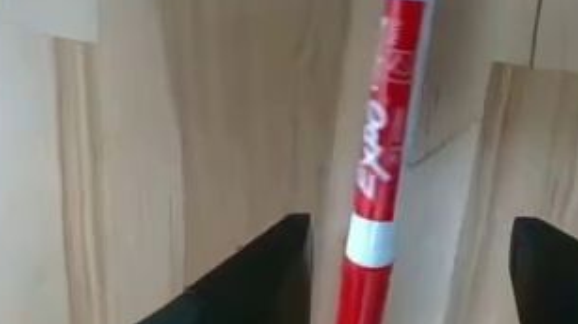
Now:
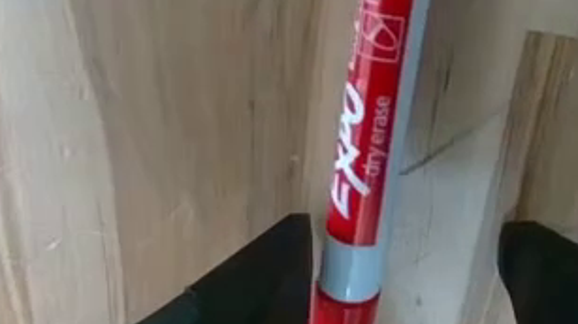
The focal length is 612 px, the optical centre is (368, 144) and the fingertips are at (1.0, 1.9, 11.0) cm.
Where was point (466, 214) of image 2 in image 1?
[454, 199]
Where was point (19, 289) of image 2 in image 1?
[98, 278]
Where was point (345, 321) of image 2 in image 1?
[367, 283]
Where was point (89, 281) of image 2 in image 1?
[155, 270]
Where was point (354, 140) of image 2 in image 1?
[379, 140]
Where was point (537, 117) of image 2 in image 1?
[502, 125]
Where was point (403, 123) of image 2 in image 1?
[413, 127]
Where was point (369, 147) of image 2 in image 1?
[390, 145]
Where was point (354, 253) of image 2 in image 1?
[375, 227]
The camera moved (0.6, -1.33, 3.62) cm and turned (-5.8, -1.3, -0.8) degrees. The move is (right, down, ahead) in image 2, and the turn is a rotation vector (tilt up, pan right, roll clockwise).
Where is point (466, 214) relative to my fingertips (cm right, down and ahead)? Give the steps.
In image 1: (454, 199)
Lens distortion: small
Corrected for the turn = (454, 199) rotated by (5.8, 1.3, 0.8) degrees = (467, 138)
Disparity in y = 138 - 214 = -76 px
Pixels from centre = 138 - 144 = -6 px
Depth = (focal length * move down - pixels from centre * move ahead) / disparity = (612 * (-1.33) - (-6) * 3.62) / (-76) = (-813.96 - (-21.72)) / (-76) = -792.24 / (-76) = 10.4 cm
Right of the camera = (x - centre x) * depth / focal length = (466 - 368) * 10.4 / 612 = 1.7 cm
Down from the camera = (y - centre y) * depth / focal length = (214 - 144) * 10.4 / 612 = 1.2 cm
Offset = (right, down, depth) - fingertips = (1.7, 1.2, 10.4) - (1.0, 1.9, 11.0) = (0.7, -0.7, -0.6) cm
Would the fingertips close on that exact spot? yes
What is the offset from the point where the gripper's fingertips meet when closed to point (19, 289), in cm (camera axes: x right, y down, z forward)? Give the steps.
In image 1: (98, 278)
Lens distortion: small
Corrected for the turn = (98, 278) rotated by (5.8, 1.3, 0.8) degrees = (117, 210)
Disparity in x = 117 - 19 = 98 px
Pixels from centre = 117 - 368 = -251 px
Depth = (focal length * move right - pixels from centre * move ahead) / disparity = (612 * 0.6 - (-251) * 3.62) / 98 = (367.2 - (-908.62)) / 98 = 1275.82 / 98 = 13.0 cm
Right of the camera = (x - centre x) * depth / focal length = (19 - 368) * 13.0 / 612 = -7.4 cm
Down from the camera = (y - centre y) * depth / focal length = (289 - 144) * 13.0 / 612 = 3.1 cm
Offset = (right, down, depth) - fingertips = (-7.4, 3.1, 13.0) - (1.0, 1.9, 11.0) = (-8.4, 1.2, 2.0) cm
Would the fingertips close on that exact spot? no
